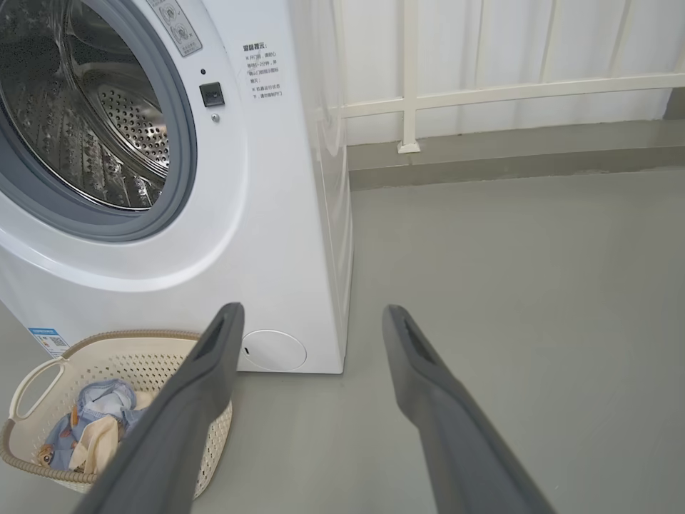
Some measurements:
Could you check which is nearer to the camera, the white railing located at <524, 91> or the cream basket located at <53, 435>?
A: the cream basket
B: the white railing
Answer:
A
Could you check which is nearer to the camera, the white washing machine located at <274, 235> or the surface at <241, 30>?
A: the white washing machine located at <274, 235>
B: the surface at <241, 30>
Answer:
B
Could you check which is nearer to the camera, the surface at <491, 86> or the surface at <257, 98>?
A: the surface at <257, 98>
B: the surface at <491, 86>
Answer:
A
